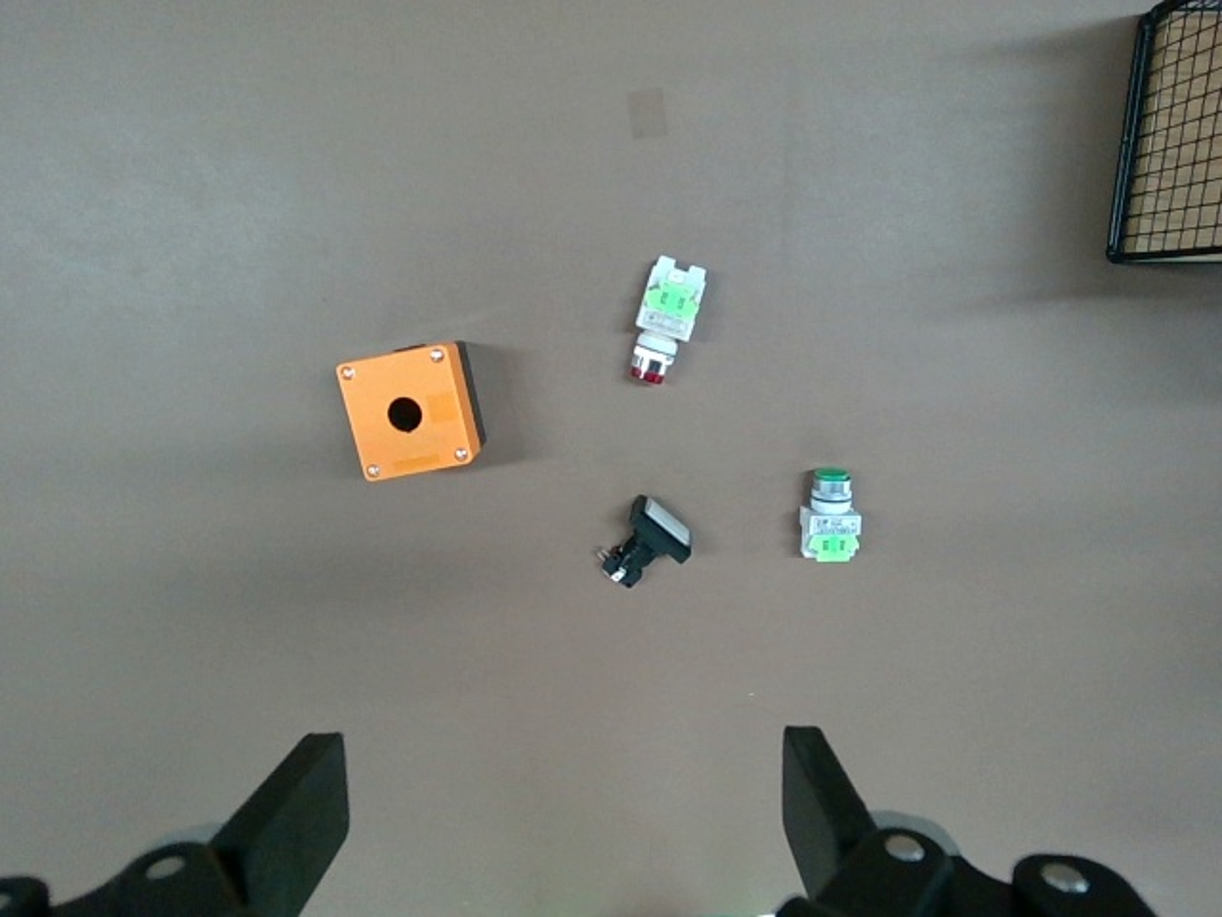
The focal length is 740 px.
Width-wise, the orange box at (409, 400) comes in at 80 millimeters.
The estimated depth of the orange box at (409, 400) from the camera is 475 millimeters.
